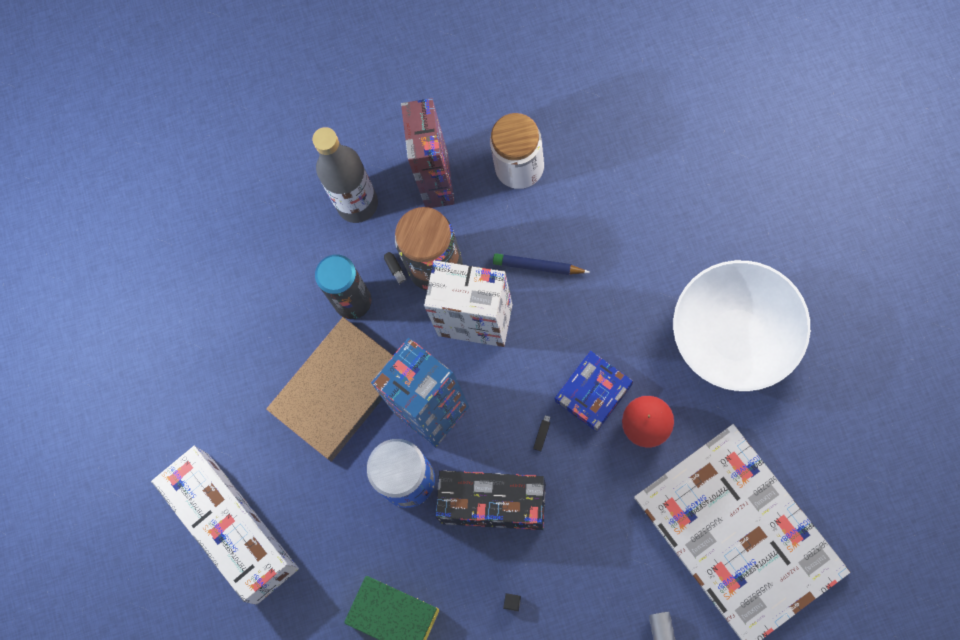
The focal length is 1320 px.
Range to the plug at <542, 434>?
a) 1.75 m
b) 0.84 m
a) 1.75 m

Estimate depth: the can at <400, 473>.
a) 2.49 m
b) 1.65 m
b) 1.65 m

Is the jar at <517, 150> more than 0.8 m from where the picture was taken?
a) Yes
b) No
a) Yes

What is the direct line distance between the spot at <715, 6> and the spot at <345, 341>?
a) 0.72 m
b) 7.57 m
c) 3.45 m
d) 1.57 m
a) 0.72 m

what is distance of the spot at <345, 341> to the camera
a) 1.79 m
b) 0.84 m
a) 1.79 m

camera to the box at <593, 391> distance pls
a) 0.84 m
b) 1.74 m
b) 1.74 m

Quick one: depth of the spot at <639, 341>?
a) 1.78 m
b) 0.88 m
a) 1.78 m

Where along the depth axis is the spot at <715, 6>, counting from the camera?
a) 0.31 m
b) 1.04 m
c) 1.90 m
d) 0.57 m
c) 1.90 m

